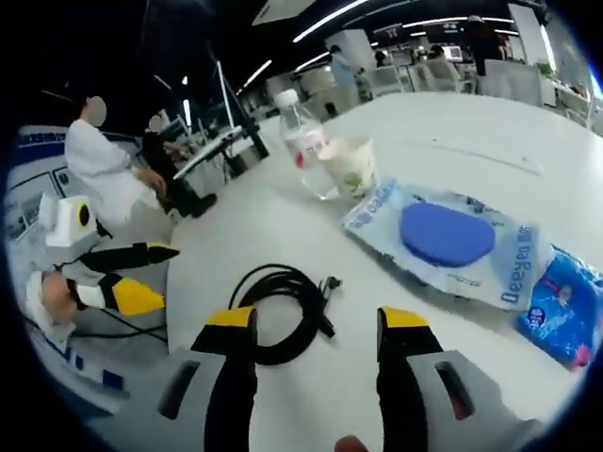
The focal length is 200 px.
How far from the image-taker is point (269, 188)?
0.445 meters

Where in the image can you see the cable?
(283, 306)

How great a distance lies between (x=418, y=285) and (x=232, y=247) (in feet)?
0.955

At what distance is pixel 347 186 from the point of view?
0.823 feet

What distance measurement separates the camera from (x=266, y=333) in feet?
0.579

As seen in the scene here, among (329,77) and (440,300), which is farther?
(329,77)

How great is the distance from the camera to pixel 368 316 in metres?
0.154

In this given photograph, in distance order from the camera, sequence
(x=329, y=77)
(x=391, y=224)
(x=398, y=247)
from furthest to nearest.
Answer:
(x=329, y=77) → (x=391, y=224) → (x=398, y=247)

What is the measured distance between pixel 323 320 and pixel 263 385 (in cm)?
8.8

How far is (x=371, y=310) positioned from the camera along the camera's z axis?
0.518ft

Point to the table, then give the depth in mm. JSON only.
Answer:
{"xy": [471, 132], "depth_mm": 306}

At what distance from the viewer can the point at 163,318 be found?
247mm

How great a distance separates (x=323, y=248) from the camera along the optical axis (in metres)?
0.240

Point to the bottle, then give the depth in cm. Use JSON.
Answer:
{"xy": [302, 142], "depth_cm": 25.5}

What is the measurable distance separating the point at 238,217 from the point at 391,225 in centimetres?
30.7

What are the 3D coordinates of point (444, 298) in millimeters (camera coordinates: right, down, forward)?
(112, 67, 134)

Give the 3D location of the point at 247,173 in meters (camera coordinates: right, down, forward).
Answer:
(-0.218, -0.155, 0.627)

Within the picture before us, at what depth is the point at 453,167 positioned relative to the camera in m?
0.251

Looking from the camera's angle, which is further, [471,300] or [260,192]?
[260,192]

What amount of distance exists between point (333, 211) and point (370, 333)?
184 mm
